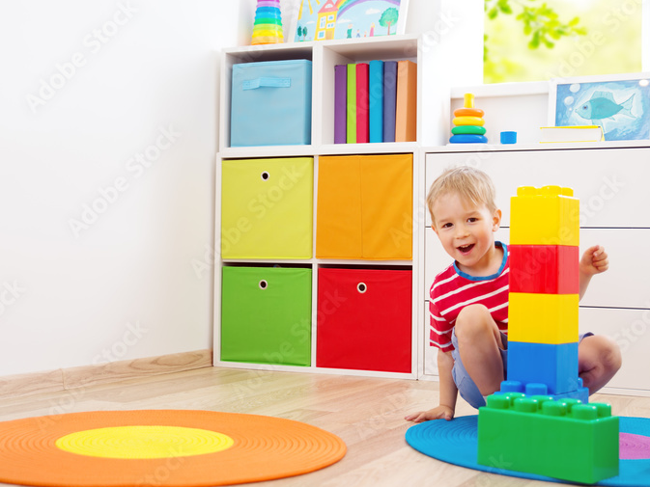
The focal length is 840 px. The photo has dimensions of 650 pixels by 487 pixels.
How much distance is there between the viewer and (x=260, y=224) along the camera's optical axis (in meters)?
2.72

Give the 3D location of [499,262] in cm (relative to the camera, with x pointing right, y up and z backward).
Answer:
(38, -4, -180)

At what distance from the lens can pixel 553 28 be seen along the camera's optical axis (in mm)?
3643

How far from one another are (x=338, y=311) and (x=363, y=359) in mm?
164

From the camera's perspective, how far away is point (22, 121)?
2080 mm

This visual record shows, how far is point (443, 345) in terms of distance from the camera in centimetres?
183

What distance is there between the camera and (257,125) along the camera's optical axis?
9.08ft

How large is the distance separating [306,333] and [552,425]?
1426mm

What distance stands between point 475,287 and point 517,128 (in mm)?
1202

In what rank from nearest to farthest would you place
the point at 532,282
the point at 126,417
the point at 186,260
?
the point at 532,282 → the point at 126,417 → the point at 186,260

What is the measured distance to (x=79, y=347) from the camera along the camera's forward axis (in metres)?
2.27

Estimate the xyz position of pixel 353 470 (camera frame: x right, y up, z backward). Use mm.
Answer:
(45, -363, -1355)

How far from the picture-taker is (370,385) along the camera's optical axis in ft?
7.78

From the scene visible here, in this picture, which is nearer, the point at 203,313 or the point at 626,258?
the point at 626,258

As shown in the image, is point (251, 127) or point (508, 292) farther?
point (251, 127)

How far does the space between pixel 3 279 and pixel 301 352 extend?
3.18 feet

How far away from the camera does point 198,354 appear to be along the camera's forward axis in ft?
8.91

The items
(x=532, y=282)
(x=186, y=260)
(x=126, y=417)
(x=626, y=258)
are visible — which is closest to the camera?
(x=532, y=282)

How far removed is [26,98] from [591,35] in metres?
2.12

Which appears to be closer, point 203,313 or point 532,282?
point 532,282

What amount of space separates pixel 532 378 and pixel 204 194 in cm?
153

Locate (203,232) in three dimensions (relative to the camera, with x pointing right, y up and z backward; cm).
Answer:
(-40, 4, -277)

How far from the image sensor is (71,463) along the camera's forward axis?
1.34 metres
